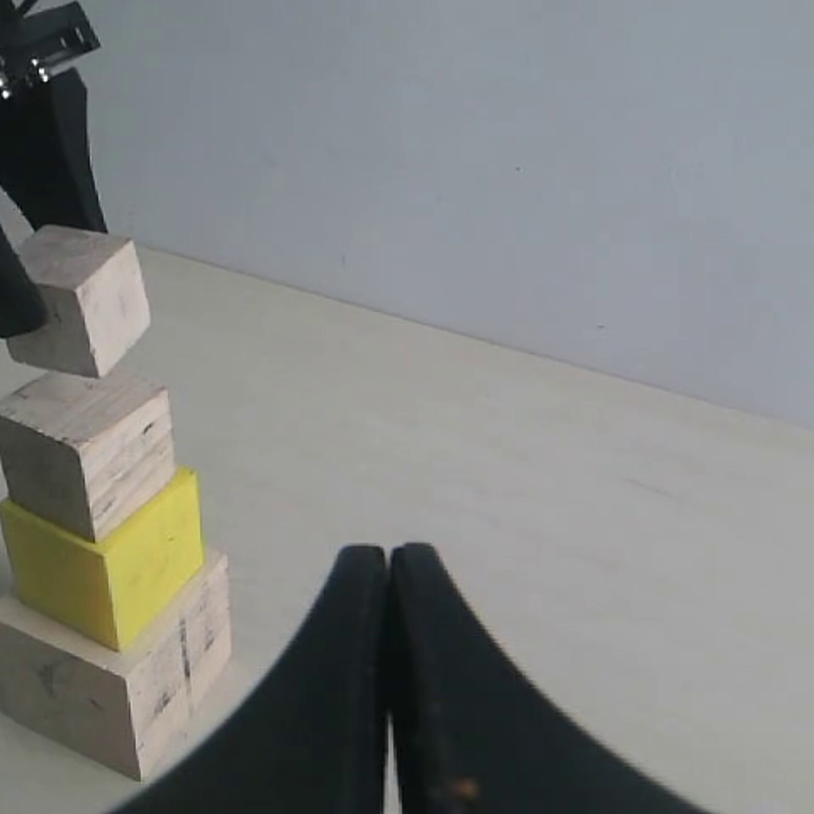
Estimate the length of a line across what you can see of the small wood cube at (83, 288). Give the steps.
Physical size ≈ 5.2 cm
Edges: (73, 374), (91, 233)
Apparent size = √((91 − 73)² + (374 − 233)²) = 142 px
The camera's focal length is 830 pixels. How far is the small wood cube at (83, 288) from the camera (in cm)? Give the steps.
Distance from the camera = focal length × physical size / apparent size = 830 × 5.2 / 142 = 30.4 cm
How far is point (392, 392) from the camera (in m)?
0.69
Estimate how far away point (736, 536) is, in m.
0.57
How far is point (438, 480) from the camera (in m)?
0.60
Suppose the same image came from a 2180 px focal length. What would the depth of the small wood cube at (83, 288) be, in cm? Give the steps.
Distance from the camera = focal length × physical size / apparent size = 2180 × 5.2 / 142 = 79.8 cm
